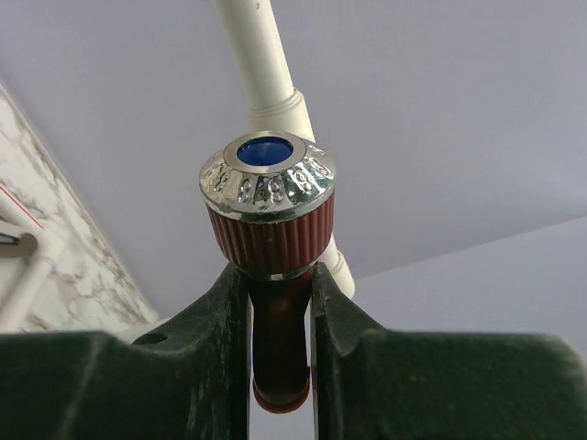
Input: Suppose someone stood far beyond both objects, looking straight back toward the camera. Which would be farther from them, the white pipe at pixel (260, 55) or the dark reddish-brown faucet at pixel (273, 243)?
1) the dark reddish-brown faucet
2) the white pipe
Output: 1
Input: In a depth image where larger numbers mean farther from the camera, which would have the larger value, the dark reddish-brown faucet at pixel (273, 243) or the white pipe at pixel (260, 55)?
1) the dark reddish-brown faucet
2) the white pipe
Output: 2
